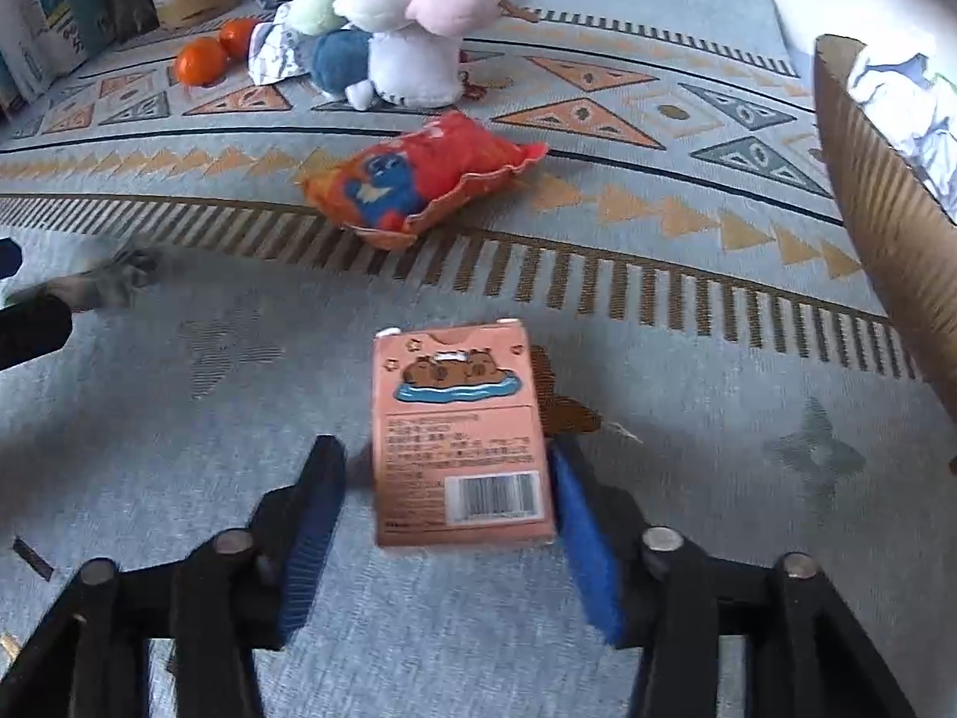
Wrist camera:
Q: How wide is the pink capybara box from the gripper's point of view? Round it. Spell it out.
A: four centimetres
Q: How much is the distance from the pink capybara box located at (x=464, y=443) to the patterned table cloth located at (x=593, y=671)? Round it. Spell it out.
A: seven centimetres
Q: Find the depth of the patterned table cloth. Round it. Spell it out.
A: nine centimetres
Q: What's the depth of the pink capybara box in this frame? Round it. Spell it out.
A: eleven centimetres
